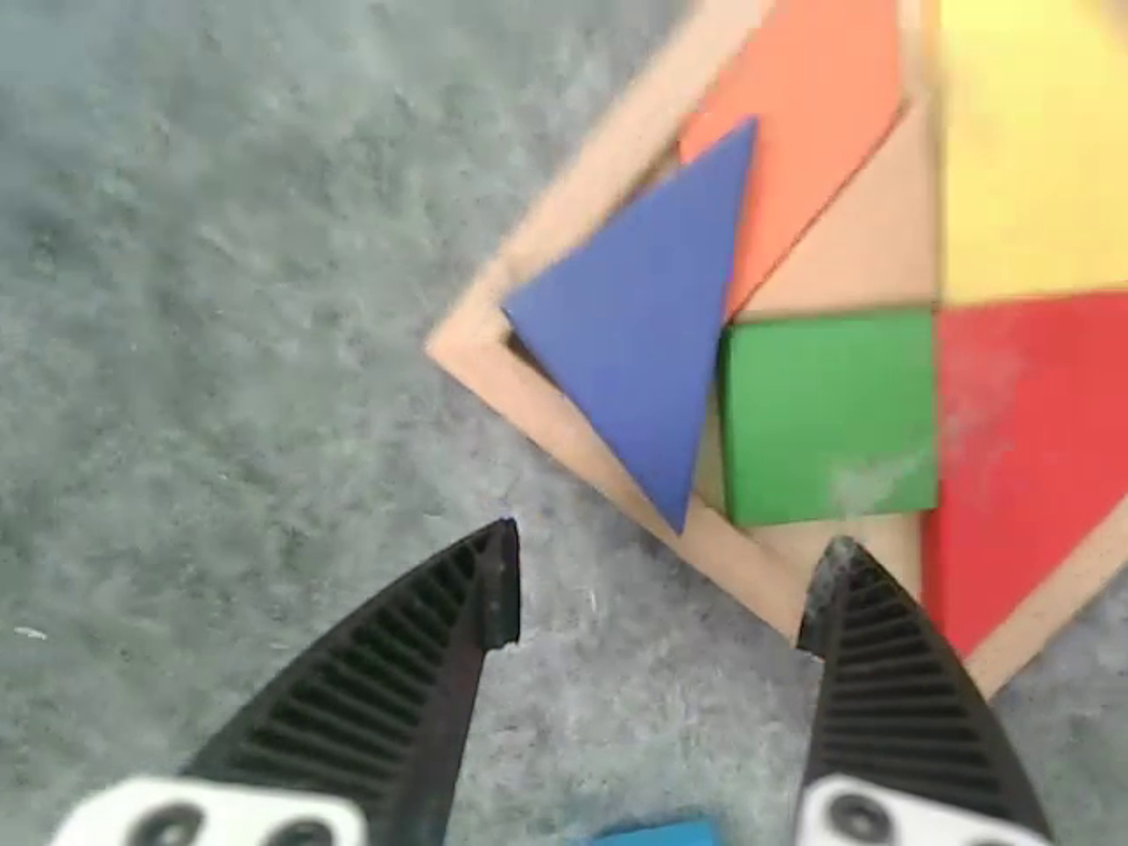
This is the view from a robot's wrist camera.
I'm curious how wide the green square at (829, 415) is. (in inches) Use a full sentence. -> The width across the green square at (829, 415) works out to 1.4 in.
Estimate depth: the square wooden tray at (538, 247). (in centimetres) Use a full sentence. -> From where the picture was taken, the square wooden tray at (538, 247) is about 13.2 cm away.
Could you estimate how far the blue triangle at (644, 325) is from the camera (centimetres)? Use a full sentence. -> Along the camera's viewing axis, the blue triangle at (644, 325) is 12.8 cm out.
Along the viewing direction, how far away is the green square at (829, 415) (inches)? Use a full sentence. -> The estimated depth of the green square at (829, 415) from the camera is 5.3 in.
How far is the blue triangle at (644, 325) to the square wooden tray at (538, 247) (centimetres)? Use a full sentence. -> The distance from the blue triangle at (644, 325) to the square wooden tray at (538, 247) is 2.2 cm.
